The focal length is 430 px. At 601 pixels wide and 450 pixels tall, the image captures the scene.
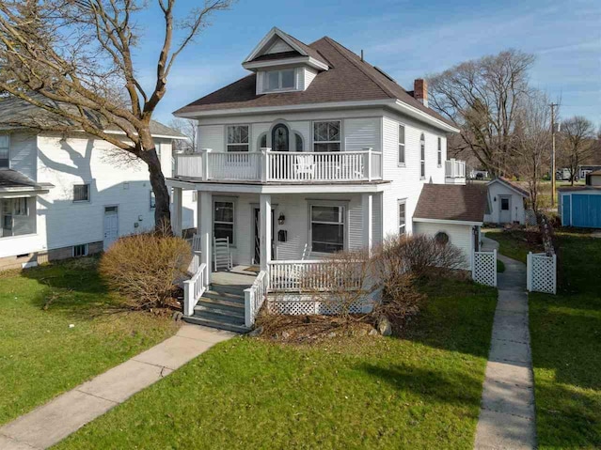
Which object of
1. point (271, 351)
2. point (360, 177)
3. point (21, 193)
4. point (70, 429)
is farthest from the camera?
point (21, 193)

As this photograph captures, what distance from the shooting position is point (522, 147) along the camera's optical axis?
31.1 meters

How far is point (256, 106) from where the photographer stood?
594 inches

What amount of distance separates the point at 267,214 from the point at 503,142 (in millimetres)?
41477

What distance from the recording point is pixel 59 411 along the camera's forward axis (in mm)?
7640

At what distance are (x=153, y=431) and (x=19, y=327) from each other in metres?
7.00

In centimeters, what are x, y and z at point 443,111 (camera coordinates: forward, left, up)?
(5386, -1773, 1413)

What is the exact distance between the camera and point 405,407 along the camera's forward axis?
7.54 m

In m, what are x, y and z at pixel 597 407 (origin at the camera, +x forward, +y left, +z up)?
(7.42, -5.08, -3.12)

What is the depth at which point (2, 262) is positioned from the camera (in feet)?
61.7

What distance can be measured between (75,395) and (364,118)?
1107 centimetres

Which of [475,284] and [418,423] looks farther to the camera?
[475,284]

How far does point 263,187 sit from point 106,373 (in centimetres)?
614

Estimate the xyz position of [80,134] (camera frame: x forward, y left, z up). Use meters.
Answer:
(21.41, 10.87, 4.46)

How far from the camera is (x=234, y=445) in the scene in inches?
258

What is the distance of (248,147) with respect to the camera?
52.4ft

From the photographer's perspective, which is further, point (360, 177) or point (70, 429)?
point (360, 177)

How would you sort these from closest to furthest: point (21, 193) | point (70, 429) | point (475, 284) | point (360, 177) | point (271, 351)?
1. point (70, 429)
2. point (271, 351)
3. point (360, 177)
4. point (475, 284)
5. point (21, 193)

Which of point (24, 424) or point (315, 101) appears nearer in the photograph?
point (24, 424)

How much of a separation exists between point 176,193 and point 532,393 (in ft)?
43.6

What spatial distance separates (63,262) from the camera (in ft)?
67.4

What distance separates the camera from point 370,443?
6.56m

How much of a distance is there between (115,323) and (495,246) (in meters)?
19.7
